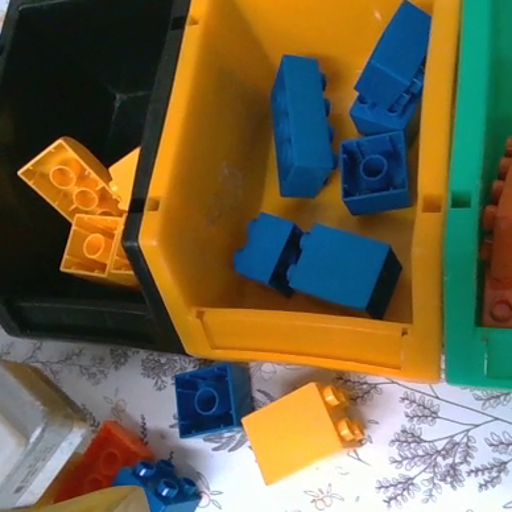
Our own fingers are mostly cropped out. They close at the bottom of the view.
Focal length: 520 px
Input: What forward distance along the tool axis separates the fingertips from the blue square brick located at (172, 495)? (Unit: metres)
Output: Approximately 0.113 m.
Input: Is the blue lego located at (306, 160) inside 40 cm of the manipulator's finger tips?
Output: Yes.
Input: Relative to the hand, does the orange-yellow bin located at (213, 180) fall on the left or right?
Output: Left.
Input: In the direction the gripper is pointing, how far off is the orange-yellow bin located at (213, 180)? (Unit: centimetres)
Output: Approximately 17.2 cm.
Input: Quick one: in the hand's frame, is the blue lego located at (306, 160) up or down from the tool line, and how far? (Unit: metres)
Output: 0.033 m up.
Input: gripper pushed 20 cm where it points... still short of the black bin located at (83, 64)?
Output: Yes.
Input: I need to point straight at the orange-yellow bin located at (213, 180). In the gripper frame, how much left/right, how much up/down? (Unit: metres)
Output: 0.053 m to the left; 0.026 m up.
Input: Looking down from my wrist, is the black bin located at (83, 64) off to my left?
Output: Yes.
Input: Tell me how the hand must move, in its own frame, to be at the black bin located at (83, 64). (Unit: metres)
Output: 0.147 m to the left; 0.077 m up; 0.276 m forward.
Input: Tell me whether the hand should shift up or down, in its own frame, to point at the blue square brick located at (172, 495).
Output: Down.
